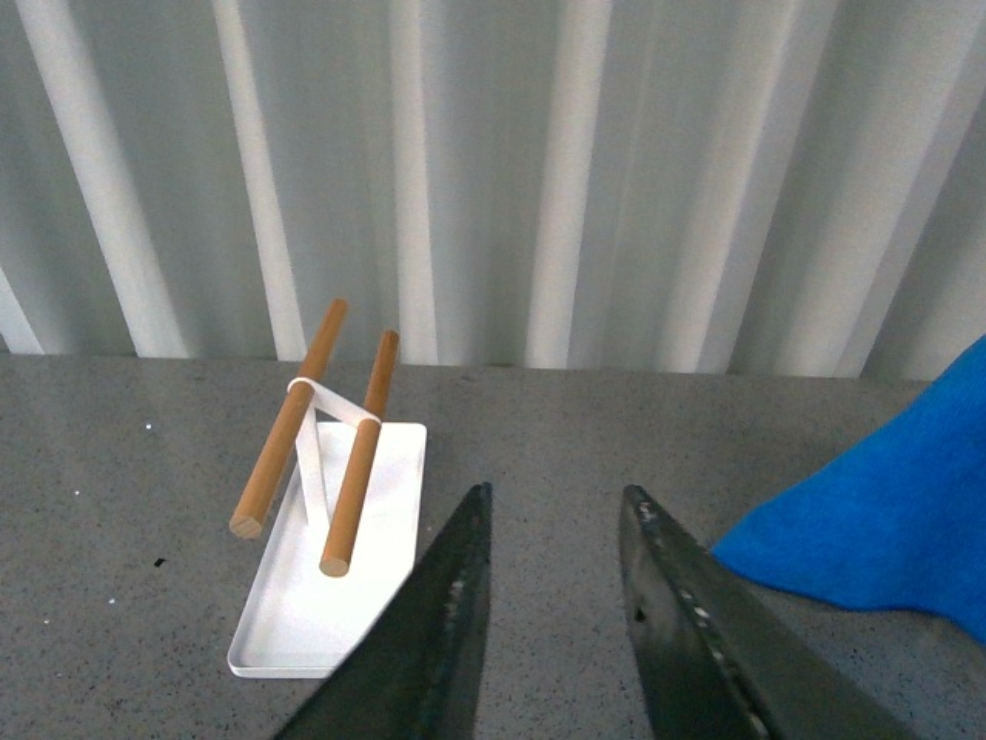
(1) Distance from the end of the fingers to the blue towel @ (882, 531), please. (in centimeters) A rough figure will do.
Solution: The blue towel @ (882, 531) is 37cm away.
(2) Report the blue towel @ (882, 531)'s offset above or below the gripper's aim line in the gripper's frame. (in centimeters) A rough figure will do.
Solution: Shift 20cm down.
